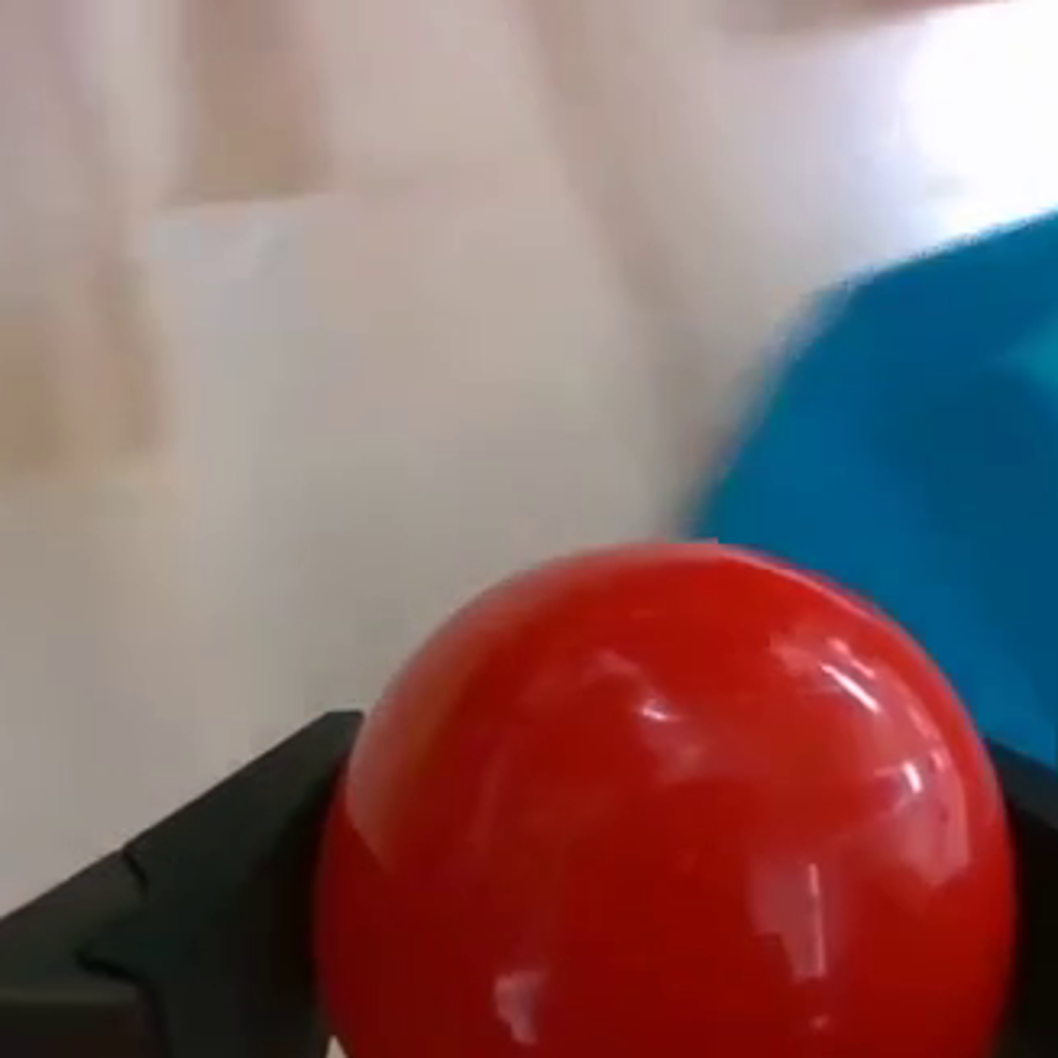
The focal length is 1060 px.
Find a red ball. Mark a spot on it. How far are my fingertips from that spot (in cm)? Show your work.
Where the fingertips would meet: pixel (657, 761), depth ≈ 10.9 cm
Red ball: pixel (664, 849), depth ≈ 6.7 cm
Forward = object depth - fingertip depth = 6.7 - 10.9 = -4.2 cm
Right of the fingertips ≈ -0.4 cm
Down from the fingertips ≈ -0.2 cm
Distance = sqrt(forward^2 + right^2 + down^2) = sqrt((-4.2)^2 + (-0.4)^2 + (-0.2)^2) = 4.2 cm
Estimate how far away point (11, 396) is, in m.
0.183
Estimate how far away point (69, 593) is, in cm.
17.6
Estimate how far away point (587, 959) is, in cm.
6.6
